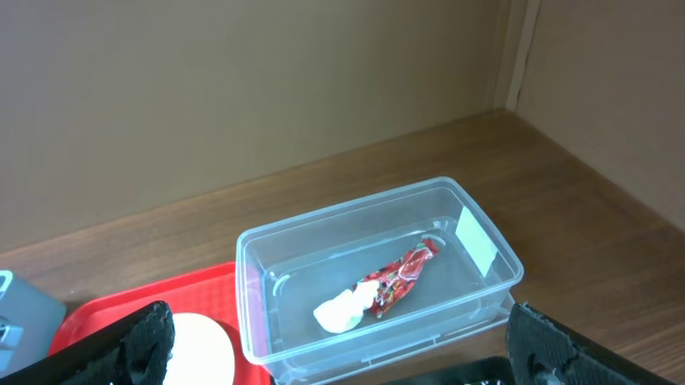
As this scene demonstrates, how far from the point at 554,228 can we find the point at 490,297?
234mm

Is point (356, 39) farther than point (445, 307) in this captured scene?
Yes

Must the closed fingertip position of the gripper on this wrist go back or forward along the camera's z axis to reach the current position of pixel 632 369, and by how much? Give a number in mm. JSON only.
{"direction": "back", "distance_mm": 34}

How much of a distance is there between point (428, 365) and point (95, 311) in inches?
19.26

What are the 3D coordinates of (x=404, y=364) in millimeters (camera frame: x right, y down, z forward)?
(78, 208, 416)

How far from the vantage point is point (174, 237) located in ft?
2.046

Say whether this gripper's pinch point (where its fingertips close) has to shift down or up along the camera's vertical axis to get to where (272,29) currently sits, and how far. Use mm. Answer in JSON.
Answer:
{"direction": "up", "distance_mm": 294}

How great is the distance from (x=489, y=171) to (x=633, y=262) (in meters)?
0.250

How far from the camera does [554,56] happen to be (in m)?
0.638

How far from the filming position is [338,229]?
1.665 feet

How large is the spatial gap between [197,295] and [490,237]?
423 mm

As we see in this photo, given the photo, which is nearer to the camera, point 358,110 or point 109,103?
point 109,103

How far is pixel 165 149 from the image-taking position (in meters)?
0.625

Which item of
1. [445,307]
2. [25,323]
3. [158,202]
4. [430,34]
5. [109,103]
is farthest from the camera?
[158,202]

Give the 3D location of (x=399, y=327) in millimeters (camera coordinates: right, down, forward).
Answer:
(64, 146, 369)

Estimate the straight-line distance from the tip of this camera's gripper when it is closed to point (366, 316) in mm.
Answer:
380

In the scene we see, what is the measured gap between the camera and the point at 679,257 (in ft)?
1.551

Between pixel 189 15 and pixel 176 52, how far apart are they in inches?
2.40

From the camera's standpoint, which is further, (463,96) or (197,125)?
(463,96)

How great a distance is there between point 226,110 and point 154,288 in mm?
315

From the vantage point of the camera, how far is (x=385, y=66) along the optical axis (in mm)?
650

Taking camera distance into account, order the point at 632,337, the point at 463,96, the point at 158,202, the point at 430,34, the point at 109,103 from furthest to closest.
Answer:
1. the point at 463,96
2. the point at 158,202
3. the point at 430,34
4. the point at 109,103
5. the point at 632,337

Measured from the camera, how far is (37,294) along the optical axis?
0.495m

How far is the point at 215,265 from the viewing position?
1.848 ft

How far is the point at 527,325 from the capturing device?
0.085 metres

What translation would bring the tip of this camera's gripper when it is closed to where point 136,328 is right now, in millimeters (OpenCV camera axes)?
(-46, -4, -17)

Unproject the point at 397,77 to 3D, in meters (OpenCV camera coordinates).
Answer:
(0.113, -0.220, 0.671)
